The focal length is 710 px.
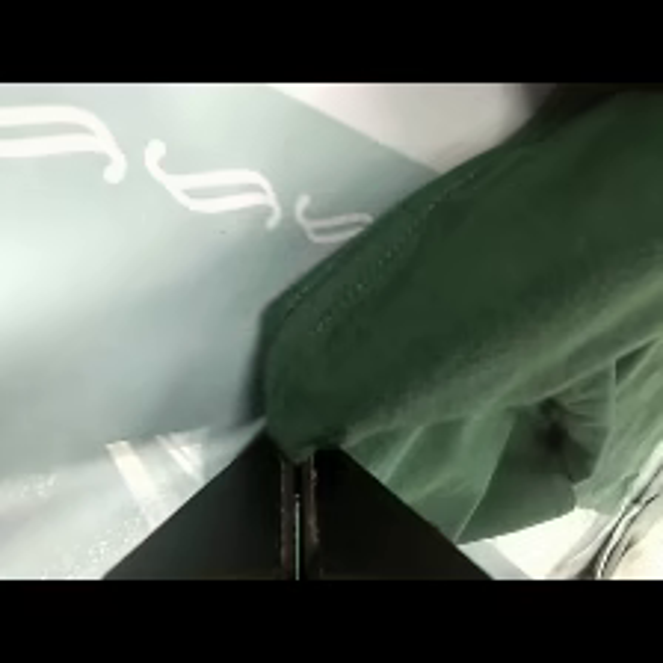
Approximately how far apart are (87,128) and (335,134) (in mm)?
50

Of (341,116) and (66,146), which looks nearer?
(66,146)

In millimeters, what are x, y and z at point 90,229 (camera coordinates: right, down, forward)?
(-35, -18, 115)

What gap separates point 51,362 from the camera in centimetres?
12.4

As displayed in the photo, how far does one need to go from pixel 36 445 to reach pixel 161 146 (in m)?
0.060

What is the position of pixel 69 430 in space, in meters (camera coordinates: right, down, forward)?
(-0.045, 0.017, 0.135)

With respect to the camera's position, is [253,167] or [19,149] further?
[253,167]

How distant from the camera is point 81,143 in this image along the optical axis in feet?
0.348

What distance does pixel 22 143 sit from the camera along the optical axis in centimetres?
10.1

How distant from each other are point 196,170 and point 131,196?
1.2 centimetres

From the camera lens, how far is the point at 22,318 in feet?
0.379

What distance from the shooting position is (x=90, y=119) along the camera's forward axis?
0.105 metres

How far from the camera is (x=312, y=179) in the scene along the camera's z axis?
0.457ft

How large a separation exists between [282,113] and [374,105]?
22 millimetres

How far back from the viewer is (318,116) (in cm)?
13.2

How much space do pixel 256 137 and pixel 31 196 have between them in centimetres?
4.0

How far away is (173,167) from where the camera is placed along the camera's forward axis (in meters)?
0.118

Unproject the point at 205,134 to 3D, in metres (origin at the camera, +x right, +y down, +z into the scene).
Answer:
(-0.017, -0.035, 0.119)

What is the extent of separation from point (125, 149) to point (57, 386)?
4.5 centimetres

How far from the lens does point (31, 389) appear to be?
124mm
